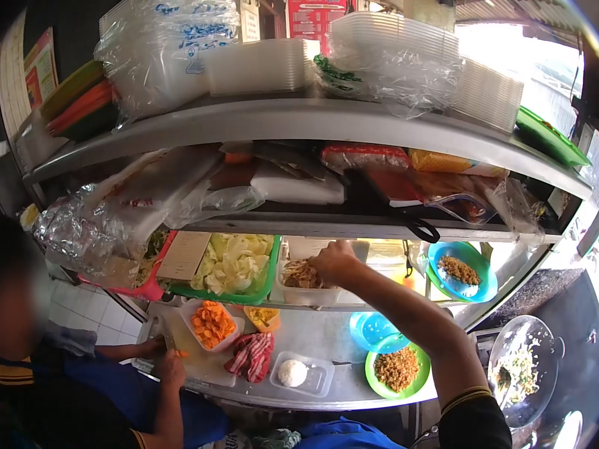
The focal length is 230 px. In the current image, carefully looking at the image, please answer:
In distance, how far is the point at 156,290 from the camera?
1.367ft

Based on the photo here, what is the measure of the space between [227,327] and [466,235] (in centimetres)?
68.7

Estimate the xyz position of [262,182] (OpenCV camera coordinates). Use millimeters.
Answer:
(-45, -52, 277)

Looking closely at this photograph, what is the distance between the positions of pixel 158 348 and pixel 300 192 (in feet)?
2.294

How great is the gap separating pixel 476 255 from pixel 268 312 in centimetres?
67.9

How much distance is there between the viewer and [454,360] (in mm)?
225

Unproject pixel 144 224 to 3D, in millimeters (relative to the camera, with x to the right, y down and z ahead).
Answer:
(-166, -1, 207)

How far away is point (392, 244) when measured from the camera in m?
0.781

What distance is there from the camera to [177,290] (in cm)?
44.0

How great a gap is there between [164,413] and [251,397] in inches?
11.23

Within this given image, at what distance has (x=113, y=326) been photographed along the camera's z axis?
130.6cm

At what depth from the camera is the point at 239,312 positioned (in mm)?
768

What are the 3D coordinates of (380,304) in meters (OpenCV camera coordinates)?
(0.121, 0.117, 0.313)

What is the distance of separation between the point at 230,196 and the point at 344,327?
0.619 meters

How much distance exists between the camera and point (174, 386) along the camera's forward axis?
426 millimetres

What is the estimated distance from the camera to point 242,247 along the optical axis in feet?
1.518

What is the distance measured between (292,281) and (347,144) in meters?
0.315

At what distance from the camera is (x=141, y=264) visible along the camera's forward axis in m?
0.477
